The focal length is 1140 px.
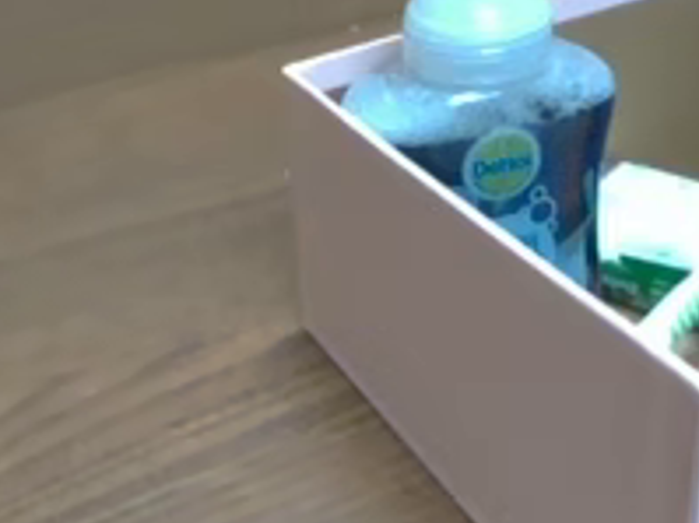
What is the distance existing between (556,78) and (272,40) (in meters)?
0.326

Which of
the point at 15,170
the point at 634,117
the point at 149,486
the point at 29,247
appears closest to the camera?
the point at 149,486

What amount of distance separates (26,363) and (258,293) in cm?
9.1

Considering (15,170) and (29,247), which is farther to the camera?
(15,170)

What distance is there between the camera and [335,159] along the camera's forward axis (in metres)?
0.345

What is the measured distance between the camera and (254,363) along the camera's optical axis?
0.402m

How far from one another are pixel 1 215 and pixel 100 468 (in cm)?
17.9

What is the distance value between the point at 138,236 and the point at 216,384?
10.8 centimetres

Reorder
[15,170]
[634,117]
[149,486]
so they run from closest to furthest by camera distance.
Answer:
[149,486], [634,117], [15,170]

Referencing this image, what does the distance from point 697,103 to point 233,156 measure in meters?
0.200

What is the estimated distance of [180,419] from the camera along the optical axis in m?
0.378

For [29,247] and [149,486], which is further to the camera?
[29,247]

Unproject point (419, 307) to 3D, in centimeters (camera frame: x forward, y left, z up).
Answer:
(32.4, -1.8, -1.2)

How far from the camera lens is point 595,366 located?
0.256 metres

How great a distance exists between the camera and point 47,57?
59.7cm

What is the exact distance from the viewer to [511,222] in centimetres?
35.2

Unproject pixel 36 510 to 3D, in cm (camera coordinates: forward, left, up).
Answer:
(34.3, 9.6, -7.6)

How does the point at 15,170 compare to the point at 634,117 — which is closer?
the point at 634,117

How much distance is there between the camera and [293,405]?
381mm

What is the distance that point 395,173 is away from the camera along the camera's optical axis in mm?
312

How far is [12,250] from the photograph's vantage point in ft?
1.542

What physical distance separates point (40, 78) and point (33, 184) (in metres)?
0.107

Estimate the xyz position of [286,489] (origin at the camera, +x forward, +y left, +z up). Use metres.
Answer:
(0.349, 0.020, -0.068)
